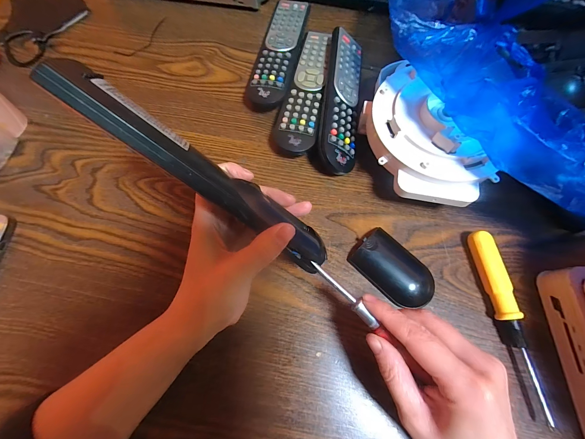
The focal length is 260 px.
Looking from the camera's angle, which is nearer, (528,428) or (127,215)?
(528,428)

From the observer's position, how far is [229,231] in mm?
207

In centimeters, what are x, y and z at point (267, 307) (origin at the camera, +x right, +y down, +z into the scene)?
(-2.4, 8.4, 25.0)

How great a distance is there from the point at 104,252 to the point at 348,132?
288mm

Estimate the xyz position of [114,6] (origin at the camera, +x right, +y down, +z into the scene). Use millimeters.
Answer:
(-270, -323, 401)

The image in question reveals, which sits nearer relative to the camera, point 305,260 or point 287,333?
point 305,260

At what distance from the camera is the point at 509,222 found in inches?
10.90

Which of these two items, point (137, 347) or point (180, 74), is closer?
point (137, 347)

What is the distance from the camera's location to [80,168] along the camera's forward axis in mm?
304

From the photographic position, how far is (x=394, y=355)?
0.570 feet

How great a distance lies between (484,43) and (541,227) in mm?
189

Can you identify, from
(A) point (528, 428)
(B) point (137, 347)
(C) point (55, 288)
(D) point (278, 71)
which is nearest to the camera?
(B) point (137, 347)

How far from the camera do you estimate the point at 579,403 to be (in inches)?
8.52

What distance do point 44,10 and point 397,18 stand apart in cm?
49.1

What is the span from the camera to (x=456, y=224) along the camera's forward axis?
27.9 centimetres

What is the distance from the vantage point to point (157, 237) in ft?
0.912

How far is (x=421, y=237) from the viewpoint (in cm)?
27.4

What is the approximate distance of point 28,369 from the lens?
235 mm

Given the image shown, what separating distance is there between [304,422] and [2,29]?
2.028 ft

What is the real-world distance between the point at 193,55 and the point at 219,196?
31.2 cm

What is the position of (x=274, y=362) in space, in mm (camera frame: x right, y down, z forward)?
(-16, 127, 235)

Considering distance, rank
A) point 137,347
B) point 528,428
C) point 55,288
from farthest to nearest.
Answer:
point 55,288
point 528,428
point 137,347

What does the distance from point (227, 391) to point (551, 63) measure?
500 millimetres
